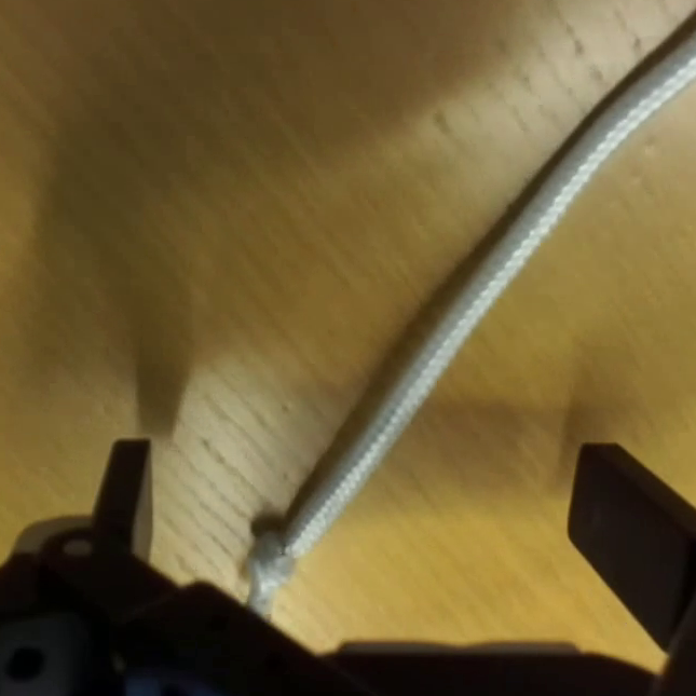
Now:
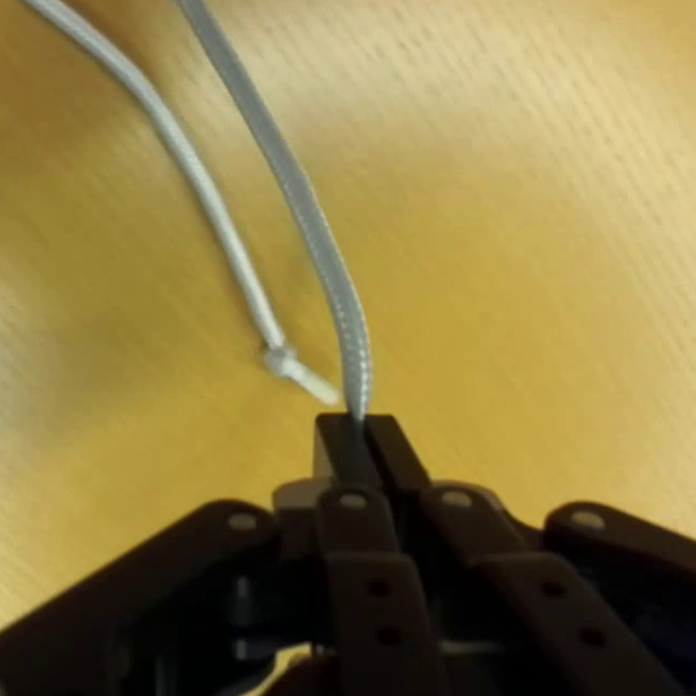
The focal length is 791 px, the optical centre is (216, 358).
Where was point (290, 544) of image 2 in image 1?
on the gripper
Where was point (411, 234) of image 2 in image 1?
out of view
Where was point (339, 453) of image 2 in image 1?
on the gripper
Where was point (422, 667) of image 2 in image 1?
on the gripper
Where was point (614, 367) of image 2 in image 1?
out of view
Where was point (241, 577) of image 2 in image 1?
on the gripper
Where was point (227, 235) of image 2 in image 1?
out of view
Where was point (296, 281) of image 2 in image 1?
out of view
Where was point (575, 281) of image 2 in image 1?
out of view
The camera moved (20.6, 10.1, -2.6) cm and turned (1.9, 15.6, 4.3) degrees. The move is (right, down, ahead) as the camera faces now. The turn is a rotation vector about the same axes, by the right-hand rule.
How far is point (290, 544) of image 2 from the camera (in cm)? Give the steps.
In image 1: it moves with the camera, so can't triangulate
Depth: about 12.4 cm
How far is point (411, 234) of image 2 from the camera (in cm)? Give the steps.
In image 1: out of view, so can't triangulate
Depth: about 27.7 cm
